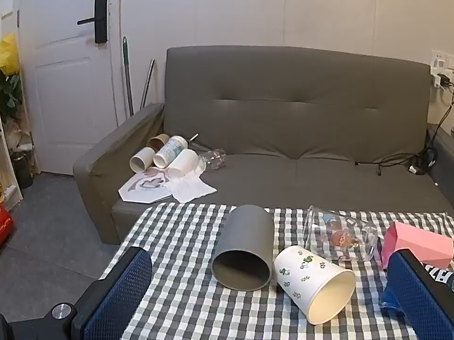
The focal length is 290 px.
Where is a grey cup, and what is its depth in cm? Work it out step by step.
Location: (244, 225)
Endpoints: (217, 242), (273, 252)
Size in pixels = √((273 - 217)² + (252 - 242)²) = 57 px
Real size ≈ 6.7 cm
Distance from the camera = focal length · real size / size in pixels = 290 · 6.7 / 57 = 34.1 cm
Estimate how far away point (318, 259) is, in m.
0.31
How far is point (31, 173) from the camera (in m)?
1.53
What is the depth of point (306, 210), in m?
0.50
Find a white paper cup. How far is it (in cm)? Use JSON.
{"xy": [315, 282], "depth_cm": 27.8}
